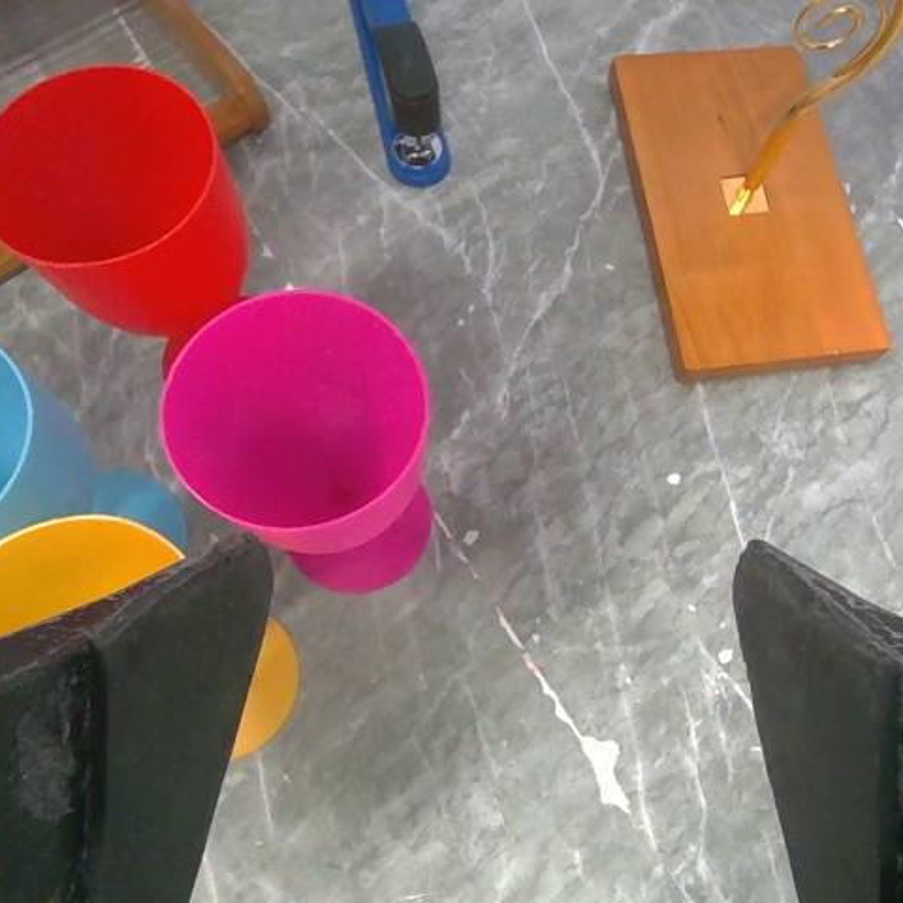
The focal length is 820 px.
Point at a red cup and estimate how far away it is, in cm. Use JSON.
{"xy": [104, 189], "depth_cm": 32.6}
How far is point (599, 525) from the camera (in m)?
0.42
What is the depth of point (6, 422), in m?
0.32
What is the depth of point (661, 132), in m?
0.48
